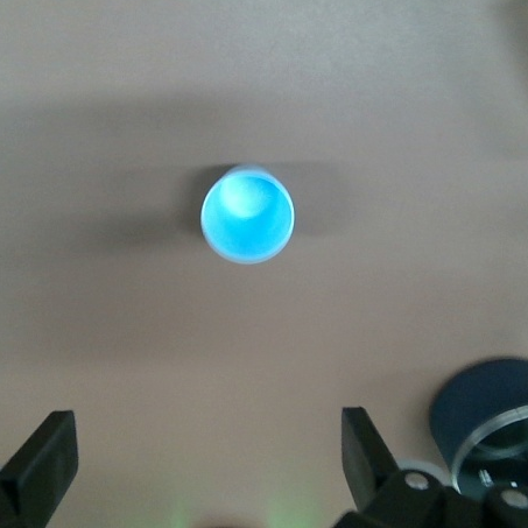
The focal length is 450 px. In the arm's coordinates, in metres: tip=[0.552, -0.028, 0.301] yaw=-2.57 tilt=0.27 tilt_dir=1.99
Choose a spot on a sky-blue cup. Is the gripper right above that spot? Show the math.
Sky-blue cup: at (246, 210)
Spot straight below the gripper: (239, 195)
Error right in the image ≈ 0.007 m
Error up in the image ≈ -0.015 m
Image right, in the arm's axes = (cos(yaw), sin(yaw)) = (cos(-2.57), sin(-2.57)) = (-0.841, -0.541)
Image up, in the arm's axes = (-sin(yaw), cos(yaw)) = (0.541, -0.841)
Move = error right × image right + error up × image up = 0.007 × (-0.841, -0.541) + (-0.015) × (0.541, -0.841) = (-0.014, 0.009) m
Target = tip + move = (0.552, -0.028) + (-0.014, 0.009) = (0.538, -0.019) m
Length of the move = √((-0.014)² + 0.009²) = 0.017 m
Lined up (within 0.02 m)? 0.017 < 0.02, so yes
